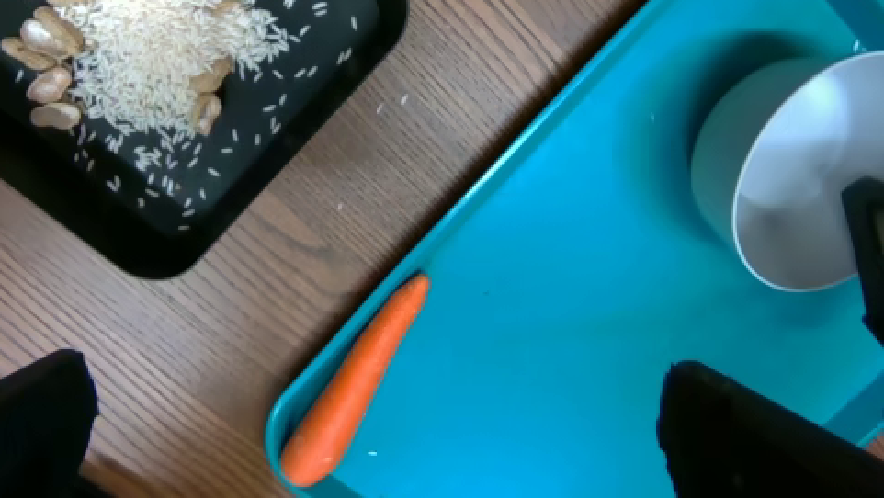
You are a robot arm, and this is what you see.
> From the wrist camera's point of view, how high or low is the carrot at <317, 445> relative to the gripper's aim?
20.2 centimeters down
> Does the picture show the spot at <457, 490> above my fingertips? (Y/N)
N
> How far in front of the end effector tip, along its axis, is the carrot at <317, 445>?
15.3 centimeters
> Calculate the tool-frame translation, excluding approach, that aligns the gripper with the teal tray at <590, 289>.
12.3 centimeters right / 14.1 centimeters down
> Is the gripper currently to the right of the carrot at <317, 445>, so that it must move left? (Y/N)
Y
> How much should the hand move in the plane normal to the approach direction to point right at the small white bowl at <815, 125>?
24.0 centimeters right / 4.8 centimeters down
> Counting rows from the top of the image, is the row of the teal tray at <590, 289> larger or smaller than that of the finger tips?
smaller
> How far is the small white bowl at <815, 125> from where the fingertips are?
33.8 centimeters
